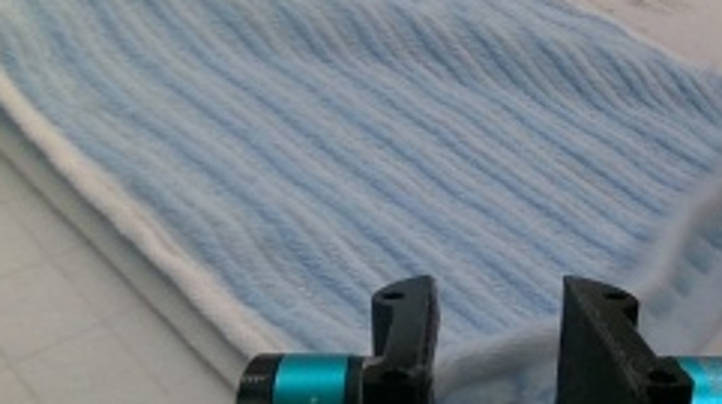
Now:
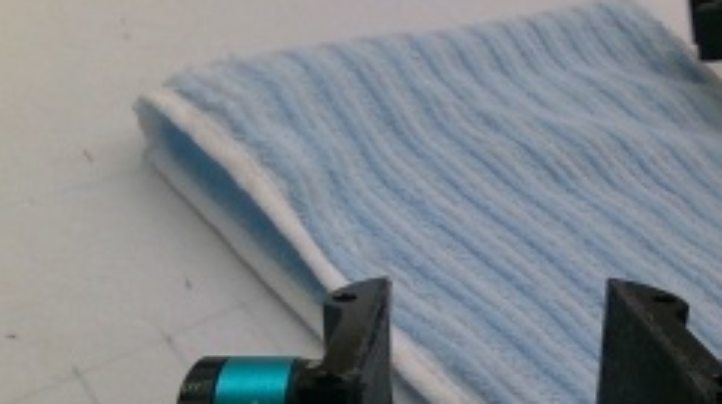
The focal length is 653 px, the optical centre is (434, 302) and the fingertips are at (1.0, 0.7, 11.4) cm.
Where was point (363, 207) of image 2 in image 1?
[92, 68]
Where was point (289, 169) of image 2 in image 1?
out of view
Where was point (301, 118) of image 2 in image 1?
out of view
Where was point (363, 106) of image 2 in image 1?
out of view
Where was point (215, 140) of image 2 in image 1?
out of view
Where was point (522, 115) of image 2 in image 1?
out of view
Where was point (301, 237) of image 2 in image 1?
[5, 88]
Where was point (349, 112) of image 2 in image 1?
out of view
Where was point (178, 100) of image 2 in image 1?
out of view
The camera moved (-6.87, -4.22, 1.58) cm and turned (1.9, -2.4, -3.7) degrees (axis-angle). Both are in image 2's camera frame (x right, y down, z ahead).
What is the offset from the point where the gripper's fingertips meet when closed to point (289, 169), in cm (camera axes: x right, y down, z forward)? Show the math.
Same point in image 1: out of view, so can't triangulate
Depth by eye: about 18.5 cm
Right of the camera = (x - centre x) * depth / focal length = (289 - 434) * 18.5 / 653 = -4.1 cm
Down from the camera = (y - centre y) * depth / focal length = (169 - 302) * 18.5 / 653 = -3.8 cm
Offset = (right, down, depth) - fingertips = (-4.1, -3.8, 18.5) - (1.0, 0.7, 11.4) = (-5.1, -4.5, 7.1) cm
If I closed now, would that point be between the fingertips? no
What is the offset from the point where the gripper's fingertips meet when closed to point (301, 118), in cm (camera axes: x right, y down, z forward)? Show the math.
Same point in image 1: out of view, so can't triangulate
Depth by eye: about 20.2 cm
Right of the camera = (x - centre x) * depth / focal length = (301 - 434) * 20.2 / 653 = -4.1 cm
Down from the camera = (y - centre y) * depth / focal length = (118 - 302) * 20.2 / 653 = -5.7 cm
Offset = (right, down, depth) - fingertips = (-4.1, -5.7, 20.2) - (1.0, 0.7, 11.4) = (-5.1, -6.4, 8.8) cm
If I closed now, would that point be between the fingertips? no
